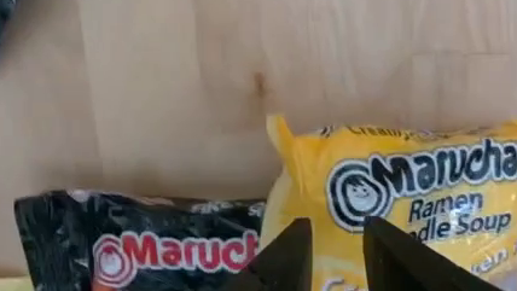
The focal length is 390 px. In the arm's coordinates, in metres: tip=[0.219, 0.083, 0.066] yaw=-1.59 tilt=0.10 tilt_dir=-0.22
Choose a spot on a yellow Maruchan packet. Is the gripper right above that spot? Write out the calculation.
Yellow Maruchan packet: pixel (453, 185)
Where the gripper would land: (332, 224)
Gap right in the picture ~ 0.044 m
Gap up in the picture ~ 0.005 m
Picture right, in the arm's axes = (cos(yaw), sin(yaw)) = (cos(-1.59), sin(-1.59)) = (-0.019, -1.000)
Picture up, in the arm's axes = (-sin(yaw), cos(yaw)) = (1.000, -0.019)
Move = gap right * picture right + gap up * picture up = 0.044 * (-0.019, -1.000) + 0.005 * (1.000, -0.019) = (0.004, -0.044) m
Goal = tip + move = (0.219, 0.083) + (0.004, -0.044) = (0.223, 0.039) m
Length of the move = sqrt(0.004**2 + (-0.044)**2) = 0.044 m
Lined up (within 0.02 m)? 0.044 >= 0.02, so no
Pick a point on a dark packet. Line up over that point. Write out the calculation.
Dark packet: pixel (128, 254)
Where the gripper would land: (332, 224)
Gap right in the picture ~ -0.077 m
Gap up in the picture ~ -0.029 m
Picture right, in the arm's axes = (cos(yaw), sin(yaw)) = (cos(-1.59), sin(-1.59)) = (-0.019, -1.000)
Picture up, in the arm's axes = (-sin(yaw), cos(yaw)) = (1.000, -0.019)
Move = gap right * picture right + gap up * picture up = -0.077 * (-0.019, -1.000) + (-0.029) * (1.000, -0.019) = (-0.028, 0.078) m
Goal = tip + move = (0.219, 0.083) + (-0.028, 0.078) = (0.191, 0.161) m
Length of the move = sqrt((-0.028)**2 + 0.078**2) = 0.083 m
Lined up before moving (within 0.02 m)? 0.083 >= 0.02, so no
